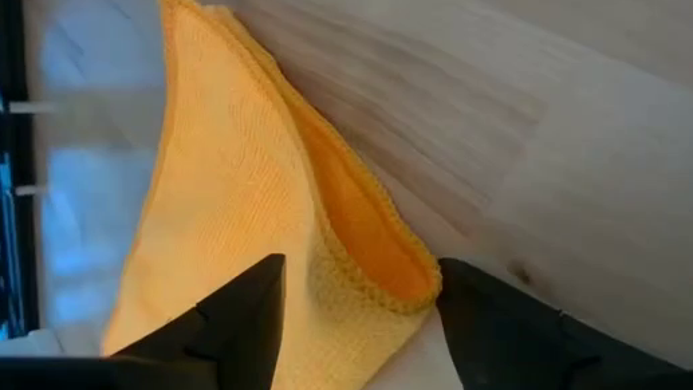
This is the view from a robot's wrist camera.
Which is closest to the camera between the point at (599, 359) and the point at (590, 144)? point at (599, 359)
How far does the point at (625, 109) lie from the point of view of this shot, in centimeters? 7.5
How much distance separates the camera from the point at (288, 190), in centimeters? 14.1
